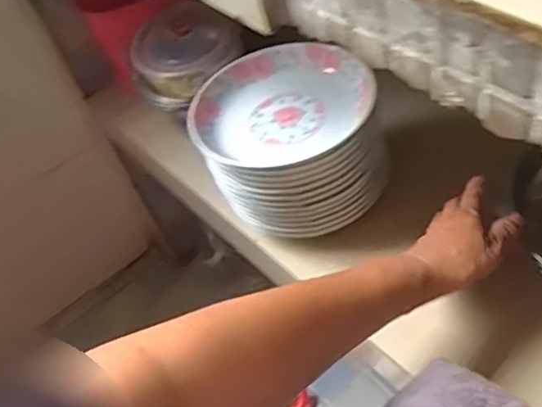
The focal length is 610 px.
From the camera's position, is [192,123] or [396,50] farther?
[192,123]

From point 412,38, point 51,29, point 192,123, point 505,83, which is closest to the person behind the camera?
point 505,83

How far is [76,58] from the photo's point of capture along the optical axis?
89.8cm

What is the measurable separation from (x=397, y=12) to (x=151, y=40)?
0.583 metres

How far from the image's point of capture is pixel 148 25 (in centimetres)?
80.8

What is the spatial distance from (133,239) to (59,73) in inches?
15.07

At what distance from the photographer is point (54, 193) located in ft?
3.609

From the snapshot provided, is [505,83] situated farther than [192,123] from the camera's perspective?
No

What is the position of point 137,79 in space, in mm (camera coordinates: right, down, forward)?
(-154, -152, 788)

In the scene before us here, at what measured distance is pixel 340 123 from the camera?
0.575 metres

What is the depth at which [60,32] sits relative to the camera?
0.865 m

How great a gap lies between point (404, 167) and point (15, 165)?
0.646 m

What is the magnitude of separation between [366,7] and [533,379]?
364mm

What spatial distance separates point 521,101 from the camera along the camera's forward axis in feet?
0.749

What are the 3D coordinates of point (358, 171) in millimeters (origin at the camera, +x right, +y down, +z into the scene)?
(86, -31, 573)

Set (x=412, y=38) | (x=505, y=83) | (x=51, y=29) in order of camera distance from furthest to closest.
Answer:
(x=51, y=29)
(x=412, y=38)
(x=505, y=83)

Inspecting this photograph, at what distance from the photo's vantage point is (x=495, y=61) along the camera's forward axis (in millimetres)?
227

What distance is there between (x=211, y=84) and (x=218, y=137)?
6.3 cm

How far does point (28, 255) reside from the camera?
1.185 meters

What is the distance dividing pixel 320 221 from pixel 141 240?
68.7cm

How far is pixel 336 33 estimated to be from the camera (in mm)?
309

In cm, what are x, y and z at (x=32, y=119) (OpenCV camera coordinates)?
(-34.5, -12.8, 101.1)

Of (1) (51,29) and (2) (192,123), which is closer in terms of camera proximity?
(2) (192,123)
